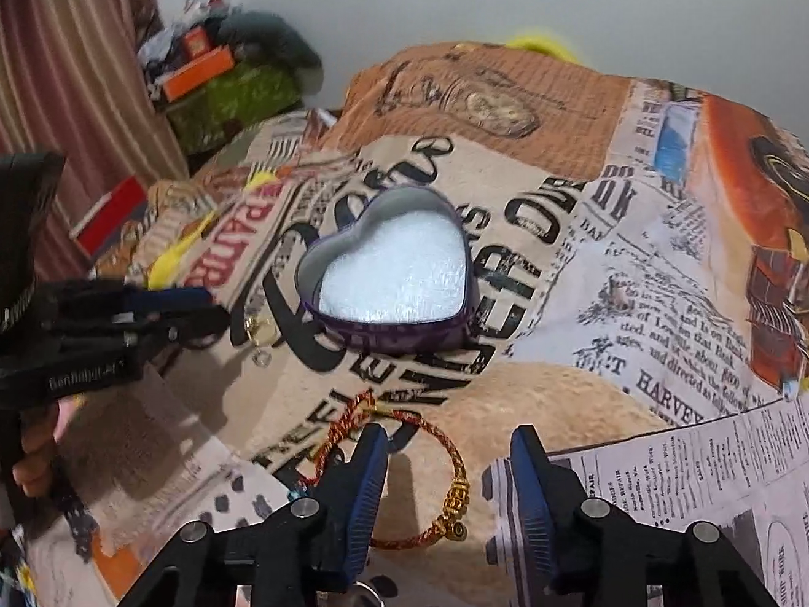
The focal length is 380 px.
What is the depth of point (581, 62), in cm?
92.1
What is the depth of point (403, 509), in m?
0.131
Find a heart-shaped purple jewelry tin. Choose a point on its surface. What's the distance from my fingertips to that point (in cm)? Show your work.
Where the fingertips would meet: at (447, 447), depth ≈ 12.9 cm
Heart-shaped purple jewelry tin: at (417, 334), depth ≈ 19.1 cm
Ahead = object depth - fingertip depth = 19.1 - 12.9 = 6.2 cm
Right of the fingertips ≈ -1.4 cm
Down from the fingertips ≈ -4.1 cm
Distance = sqrt(ahead^2 + right^2 + down^2) = sqrt(6.2^2 + (-1.4)^2 + (-4.1)^2) = 7.6 cm
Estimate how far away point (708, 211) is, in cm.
29.8
